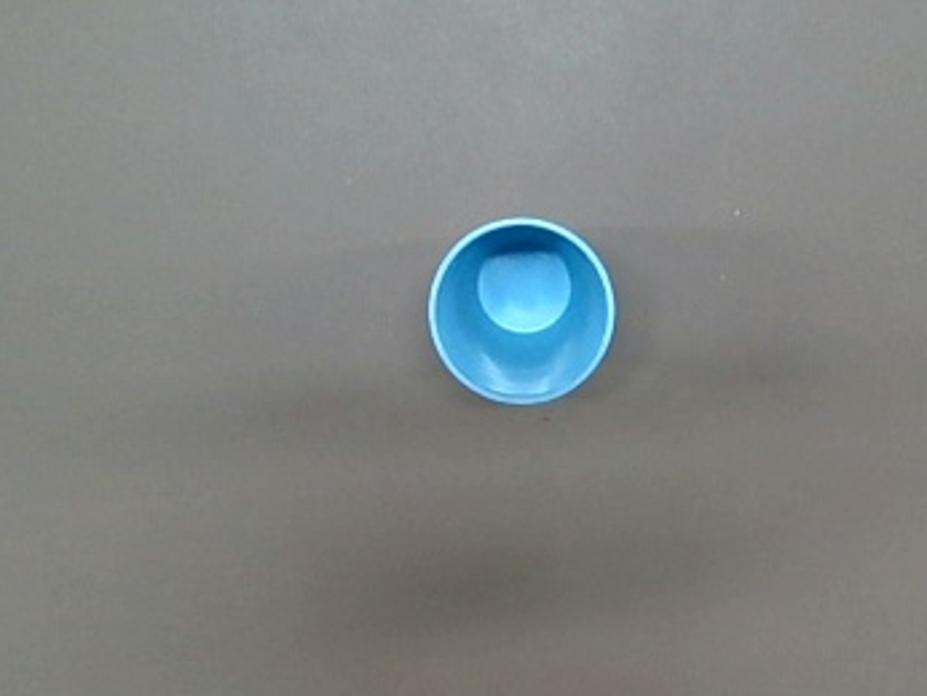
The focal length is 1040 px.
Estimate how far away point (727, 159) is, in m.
0.521
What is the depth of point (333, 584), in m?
0.571
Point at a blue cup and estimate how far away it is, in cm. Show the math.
Location: (523, 303)
Edges: (430, 311), (614, 311)
Size in the image = 614 - 430 = 184 px
Physical size: about 9.0 cm
Distance = focal length * physical size / size in the image = 1040 * 9.0 / 184 = 50.9 cm
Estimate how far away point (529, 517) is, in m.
0.568
